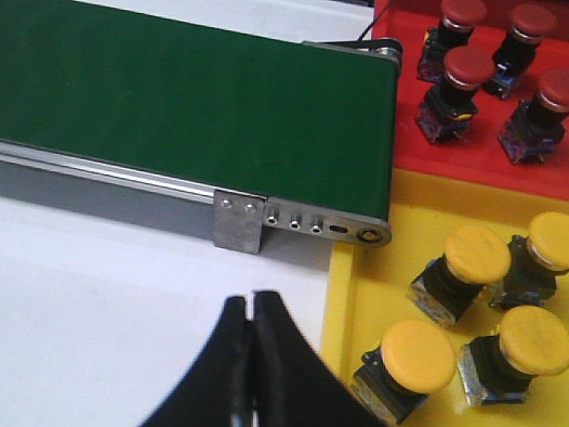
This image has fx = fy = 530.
Question: I'm wondering whether the yellow button @ (418, 353) is less wide than 2 cm.
Answer: No

